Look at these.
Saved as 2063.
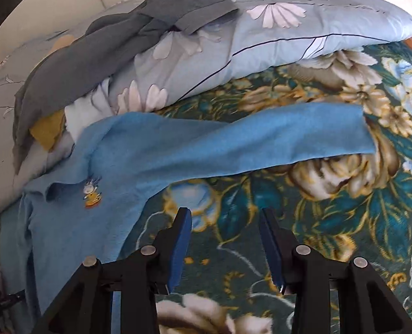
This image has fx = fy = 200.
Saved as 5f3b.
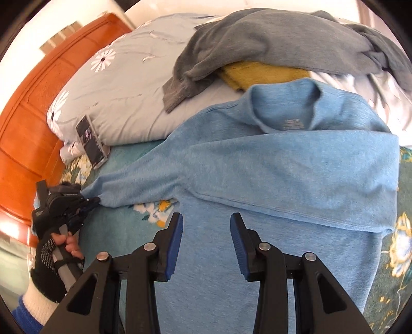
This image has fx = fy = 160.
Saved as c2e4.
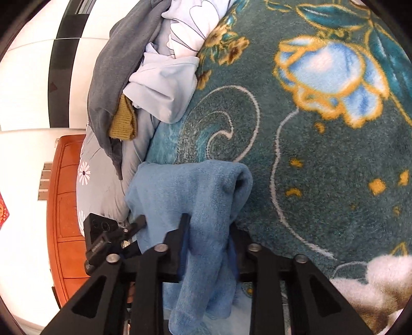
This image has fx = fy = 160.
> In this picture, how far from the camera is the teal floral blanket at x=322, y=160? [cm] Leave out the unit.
7.2
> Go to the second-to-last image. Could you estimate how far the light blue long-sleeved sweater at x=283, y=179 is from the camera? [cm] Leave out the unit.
17.6
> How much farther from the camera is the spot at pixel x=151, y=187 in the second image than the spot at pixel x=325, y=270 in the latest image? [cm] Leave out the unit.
20.2
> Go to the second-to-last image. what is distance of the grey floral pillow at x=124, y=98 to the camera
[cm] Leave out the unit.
37.0
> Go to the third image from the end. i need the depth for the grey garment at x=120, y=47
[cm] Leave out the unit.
30.1
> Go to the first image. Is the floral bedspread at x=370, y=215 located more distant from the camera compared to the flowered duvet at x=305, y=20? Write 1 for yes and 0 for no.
0
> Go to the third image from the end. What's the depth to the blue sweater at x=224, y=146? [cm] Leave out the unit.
23.4
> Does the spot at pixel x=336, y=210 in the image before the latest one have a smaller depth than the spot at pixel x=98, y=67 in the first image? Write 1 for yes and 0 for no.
1
